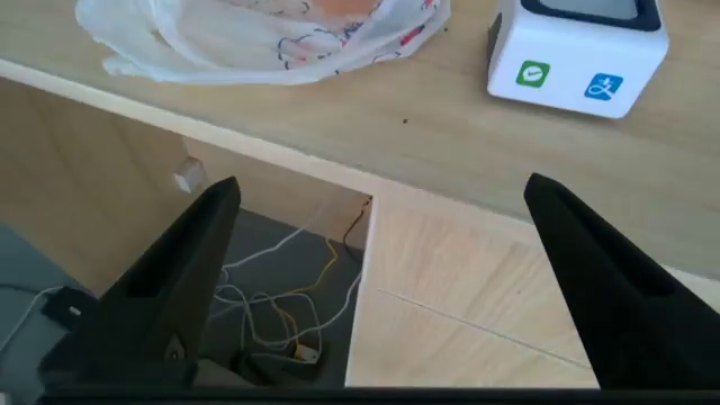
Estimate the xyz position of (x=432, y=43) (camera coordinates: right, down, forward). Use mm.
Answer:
(58, -122, 275)

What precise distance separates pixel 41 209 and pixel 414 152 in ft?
3.183

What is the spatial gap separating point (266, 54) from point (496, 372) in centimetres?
35.0

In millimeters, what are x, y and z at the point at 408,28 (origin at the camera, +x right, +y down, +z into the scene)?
(38, -124, 258)

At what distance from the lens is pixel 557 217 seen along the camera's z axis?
10.5cm

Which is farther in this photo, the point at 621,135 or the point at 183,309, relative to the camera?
the point at 621,135

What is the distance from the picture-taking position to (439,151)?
0.709 ft

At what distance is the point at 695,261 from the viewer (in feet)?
0.609

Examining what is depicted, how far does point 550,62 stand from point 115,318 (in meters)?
0.227

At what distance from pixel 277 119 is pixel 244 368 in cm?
101.6

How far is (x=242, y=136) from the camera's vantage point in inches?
9.00

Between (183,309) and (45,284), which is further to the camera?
(45,284)

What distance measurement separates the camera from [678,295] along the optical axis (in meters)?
0.076

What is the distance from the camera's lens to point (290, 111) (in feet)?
0.780

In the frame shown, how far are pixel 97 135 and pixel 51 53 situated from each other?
71.0cm

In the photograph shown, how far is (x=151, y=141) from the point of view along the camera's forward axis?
1039 millimetres

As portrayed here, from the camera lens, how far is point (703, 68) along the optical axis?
0.886 feet

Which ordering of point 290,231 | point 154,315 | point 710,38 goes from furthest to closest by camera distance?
point 290,231, point 710,38, point 154,315

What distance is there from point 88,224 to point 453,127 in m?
1.058

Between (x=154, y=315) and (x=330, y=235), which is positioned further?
(x=330, y=235)

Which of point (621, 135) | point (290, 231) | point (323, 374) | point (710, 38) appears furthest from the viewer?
point (290, 231)

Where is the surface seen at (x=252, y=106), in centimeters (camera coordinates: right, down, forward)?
(-6.8, -6.4, 24.1)

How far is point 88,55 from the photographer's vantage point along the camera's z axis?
0.288 metres
